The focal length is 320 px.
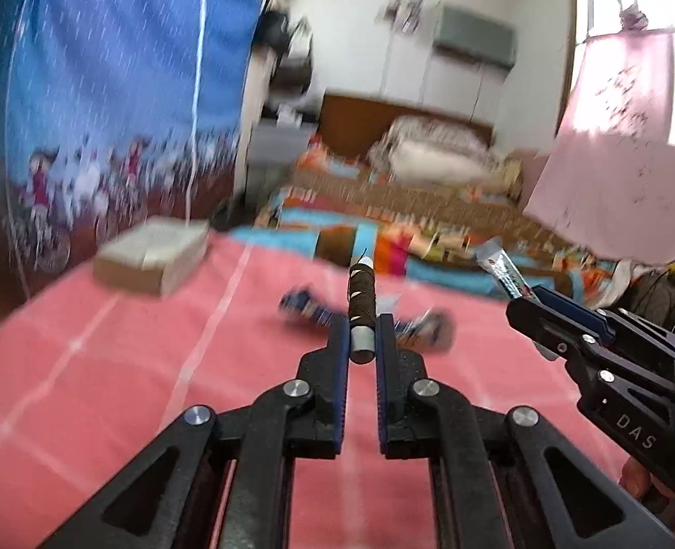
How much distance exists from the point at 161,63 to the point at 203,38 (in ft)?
1.04

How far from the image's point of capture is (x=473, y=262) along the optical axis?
0.69 metres

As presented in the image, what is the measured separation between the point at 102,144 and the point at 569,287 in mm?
1238

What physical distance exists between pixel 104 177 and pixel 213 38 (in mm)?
772

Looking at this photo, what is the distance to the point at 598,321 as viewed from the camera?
13.1 cm

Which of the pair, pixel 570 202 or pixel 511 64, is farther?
pixel 511 64

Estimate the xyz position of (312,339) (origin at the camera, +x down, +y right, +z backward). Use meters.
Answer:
(0.053, -0.021, -0.260)

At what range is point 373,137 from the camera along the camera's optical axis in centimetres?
227.0

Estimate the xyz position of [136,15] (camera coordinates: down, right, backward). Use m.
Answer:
(-0.647, -0.548, -0.499)

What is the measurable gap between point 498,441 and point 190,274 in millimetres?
324

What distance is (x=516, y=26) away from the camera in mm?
1808

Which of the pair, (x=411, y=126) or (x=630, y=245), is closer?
(x=630, y=245)

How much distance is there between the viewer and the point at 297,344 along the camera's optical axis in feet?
0.82

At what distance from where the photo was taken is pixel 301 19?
6.479 feet

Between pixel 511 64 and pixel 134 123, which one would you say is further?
pixel 511 64

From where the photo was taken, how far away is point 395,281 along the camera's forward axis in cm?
38.7

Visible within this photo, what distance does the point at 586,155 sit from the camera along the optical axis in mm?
1215

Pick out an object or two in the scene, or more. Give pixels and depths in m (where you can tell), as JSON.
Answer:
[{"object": "thick book", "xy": [154, 256], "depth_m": 0.272}, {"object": "small brown thread spool", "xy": [361, 298]}, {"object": "sachet", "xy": [503, 272], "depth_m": 0.162}, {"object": "pink checked tablecloth", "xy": [131, 384], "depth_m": 0.172}, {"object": "crumpled blue wrapper", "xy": [313, 314], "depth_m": 0.258}]
